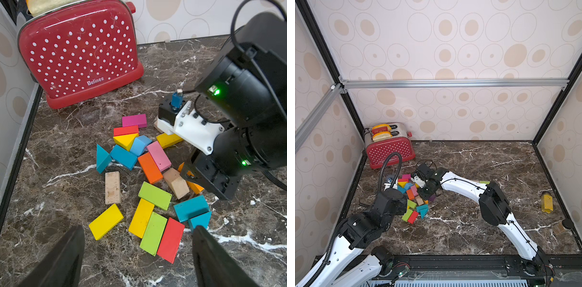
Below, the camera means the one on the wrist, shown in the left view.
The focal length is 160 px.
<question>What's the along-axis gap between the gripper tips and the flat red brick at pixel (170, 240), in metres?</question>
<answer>Estimated 0.114 m.</answer>
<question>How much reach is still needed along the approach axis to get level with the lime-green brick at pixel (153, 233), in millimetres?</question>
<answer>About 123 mm.</answer>
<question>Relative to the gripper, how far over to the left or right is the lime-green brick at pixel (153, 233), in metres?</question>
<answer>Something like 0.030 m to the right.</answer>
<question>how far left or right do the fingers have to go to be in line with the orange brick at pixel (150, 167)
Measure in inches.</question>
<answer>Roughly 1.2 in to the right.</answer>
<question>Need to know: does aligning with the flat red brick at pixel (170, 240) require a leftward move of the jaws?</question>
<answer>nope</answer>
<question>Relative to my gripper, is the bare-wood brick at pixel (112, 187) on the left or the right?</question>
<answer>For the bare-wood brick at pixel (112, 187), it's left.</answer>
